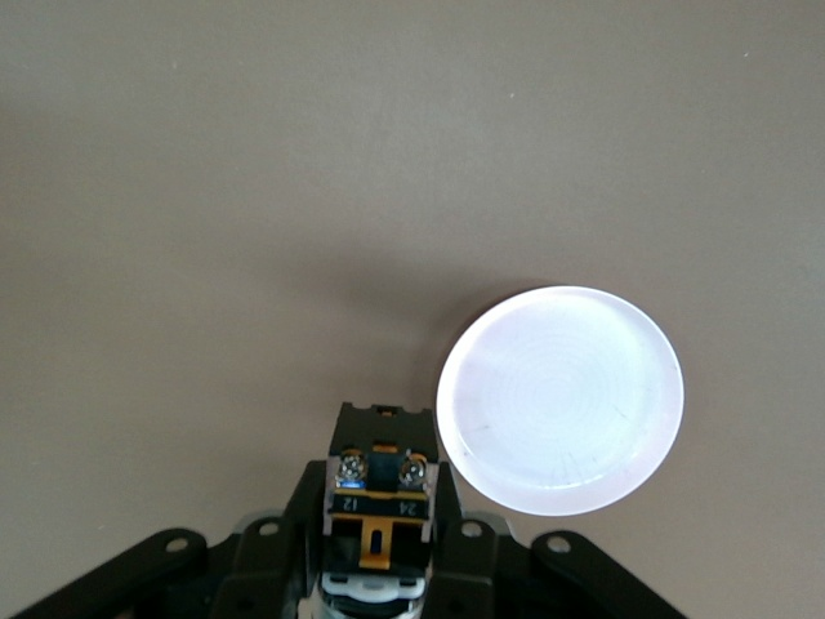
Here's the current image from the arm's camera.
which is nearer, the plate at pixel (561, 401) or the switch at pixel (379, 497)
the switch
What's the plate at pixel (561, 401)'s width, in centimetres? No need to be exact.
approximately 18 centimetres
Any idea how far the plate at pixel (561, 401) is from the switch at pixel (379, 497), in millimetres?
approximately 292 millimetres
